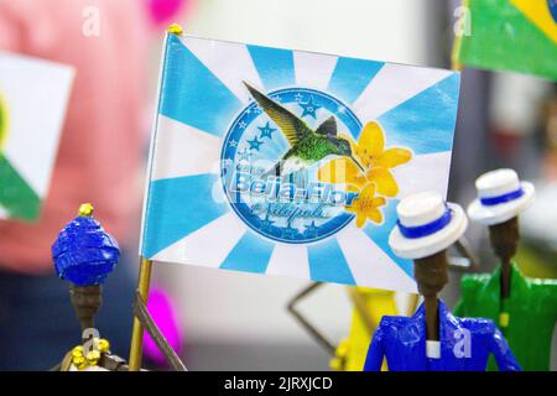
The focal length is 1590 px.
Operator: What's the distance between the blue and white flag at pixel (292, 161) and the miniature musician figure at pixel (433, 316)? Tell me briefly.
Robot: Around 3.1 inches, point to point.
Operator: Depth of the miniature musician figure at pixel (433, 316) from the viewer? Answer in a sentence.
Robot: It's about 21.8 inches away.
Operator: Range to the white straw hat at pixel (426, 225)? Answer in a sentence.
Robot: Its depth is about 20.8 inches.
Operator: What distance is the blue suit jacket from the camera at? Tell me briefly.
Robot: Maybe 21.8 inches.
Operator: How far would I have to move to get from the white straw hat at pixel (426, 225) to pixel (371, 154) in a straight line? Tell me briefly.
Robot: About 2.5 inches apart.
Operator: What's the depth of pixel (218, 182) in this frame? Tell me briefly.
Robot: Roughly 23.1 inches from the viewpoint.
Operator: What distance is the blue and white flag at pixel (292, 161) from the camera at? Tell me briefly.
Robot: 22.9 inches or so.
